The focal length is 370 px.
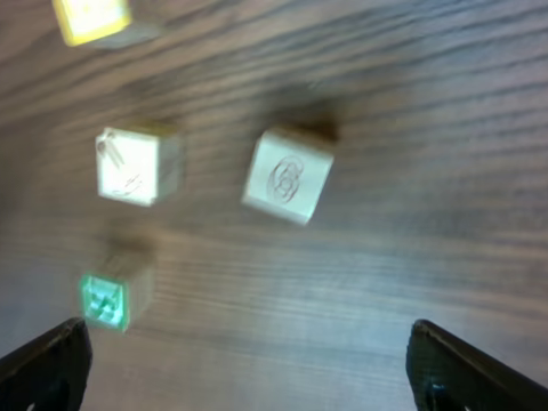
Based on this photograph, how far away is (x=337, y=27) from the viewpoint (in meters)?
0.157

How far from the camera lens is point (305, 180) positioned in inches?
5.92

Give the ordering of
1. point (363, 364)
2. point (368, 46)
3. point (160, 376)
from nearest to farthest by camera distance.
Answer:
1. point (368, 46)
2. point (363, 364)
3. point (160, 376)

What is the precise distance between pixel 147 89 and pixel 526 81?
166mm

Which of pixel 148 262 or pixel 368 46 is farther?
pixel 148 262

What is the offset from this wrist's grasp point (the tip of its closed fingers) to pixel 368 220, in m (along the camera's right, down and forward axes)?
(0.052, -0.027, 0.087)

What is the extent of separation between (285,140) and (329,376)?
0.479 ft

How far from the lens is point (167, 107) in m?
0.186

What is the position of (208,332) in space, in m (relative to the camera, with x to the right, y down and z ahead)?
(-0.041, 0.080, 0.229)

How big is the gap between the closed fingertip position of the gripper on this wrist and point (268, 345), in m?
0.136

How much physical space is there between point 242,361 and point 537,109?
19.9 cm

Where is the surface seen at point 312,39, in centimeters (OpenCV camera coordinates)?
(1.6, -7.1, 16.0)

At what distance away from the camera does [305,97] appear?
0.169 metres

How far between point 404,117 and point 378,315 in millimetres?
102

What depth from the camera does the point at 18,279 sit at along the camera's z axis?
257 mm

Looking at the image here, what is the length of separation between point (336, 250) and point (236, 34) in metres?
0.114

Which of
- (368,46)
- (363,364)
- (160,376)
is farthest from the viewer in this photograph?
(160,376)

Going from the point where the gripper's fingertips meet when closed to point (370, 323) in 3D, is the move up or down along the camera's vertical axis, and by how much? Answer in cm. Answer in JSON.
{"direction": "down", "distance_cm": 2.8}

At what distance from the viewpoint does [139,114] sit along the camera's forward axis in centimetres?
19.0

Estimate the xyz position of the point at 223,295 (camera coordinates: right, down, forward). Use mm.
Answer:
(-30, 53, 217)

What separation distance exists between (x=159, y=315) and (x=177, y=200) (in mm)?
84

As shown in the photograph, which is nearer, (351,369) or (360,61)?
(360,61)

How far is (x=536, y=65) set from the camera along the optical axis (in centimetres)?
14.6

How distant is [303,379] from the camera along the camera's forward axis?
0.736ft

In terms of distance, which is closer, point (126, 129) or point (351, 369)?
point (126, 129)

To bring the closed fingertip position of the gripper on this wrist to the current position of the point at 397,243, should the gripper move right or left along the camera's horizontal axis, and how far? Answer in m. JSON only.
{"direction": "right", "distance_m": 0.066}

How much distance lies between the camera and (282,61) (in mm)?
166
